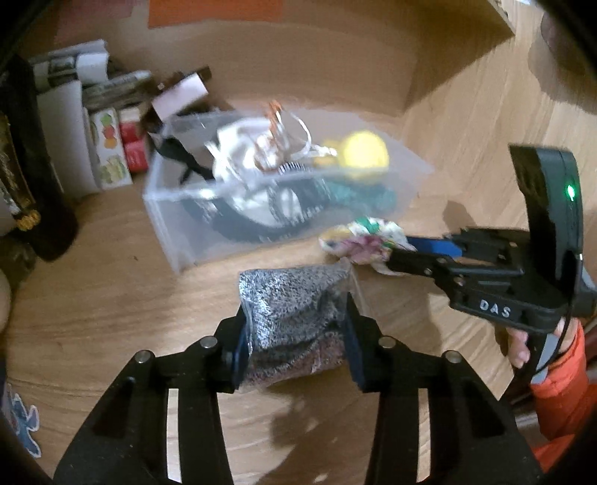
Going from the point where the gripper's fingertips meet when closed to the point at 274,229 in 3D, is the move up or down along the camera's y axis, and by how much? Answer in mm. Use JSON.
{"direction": "up", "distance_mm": 45}

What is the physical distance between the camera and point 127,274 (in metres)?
0.16

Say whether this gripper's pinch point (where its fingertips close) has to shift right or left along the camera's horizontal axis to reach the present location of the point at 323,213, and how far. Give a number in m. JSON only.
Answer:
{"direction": "right", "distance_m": 0.022}

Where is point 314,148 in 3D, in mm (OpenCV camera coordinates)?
(16, -91, 210)

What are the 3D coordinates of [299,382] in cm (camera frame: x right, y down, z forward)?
(0.1, 8.9, 12.5)

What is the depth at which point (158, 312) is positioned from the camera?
14.2cm

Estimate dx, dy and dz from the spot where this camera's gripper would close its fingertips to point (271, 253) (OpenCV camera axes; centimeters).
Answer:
(-2.2, -2.5, 6.6)

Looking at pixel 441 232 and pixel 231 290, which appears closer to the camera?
pixel 231 290

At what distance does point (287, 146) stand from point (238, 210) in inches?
3.37

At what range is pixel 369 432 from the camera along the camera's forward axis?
0.338 feet

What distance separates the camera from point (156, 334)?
0.13 meters

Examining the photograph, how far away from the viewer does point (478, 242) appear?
0.15m

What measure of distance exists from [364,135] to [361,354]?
0.18 m

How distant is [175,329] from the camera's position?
136 millimetres

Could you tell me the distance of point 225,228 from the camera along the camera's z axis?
0.521ft

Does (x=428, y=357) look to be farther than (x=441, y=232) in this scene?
No

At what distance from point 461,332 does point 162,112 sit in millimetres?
413

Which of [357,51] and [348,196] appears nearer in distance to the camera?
[348,196]

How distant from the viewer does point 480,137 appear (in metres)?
0.28

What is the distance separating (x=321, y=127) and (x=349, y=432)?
1.101 feet

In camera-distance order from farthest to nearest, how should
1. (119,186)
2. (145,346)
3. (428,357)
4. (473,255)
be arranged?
(119,186)
(473,255)
(145,346)
(428,357)

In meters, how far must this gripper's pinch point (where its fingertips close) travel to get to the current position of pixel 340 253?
0.07

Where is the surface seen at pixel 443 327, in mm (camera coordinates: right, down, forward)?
(129, 75, 163)

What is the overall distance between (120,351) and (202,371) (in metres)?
0.12

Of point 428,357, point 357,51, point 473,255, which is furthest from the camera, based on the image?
point 357,51

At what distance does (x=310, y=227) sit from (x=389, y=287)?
0.288 ft

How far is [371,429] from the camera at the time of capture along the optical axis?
0.10m
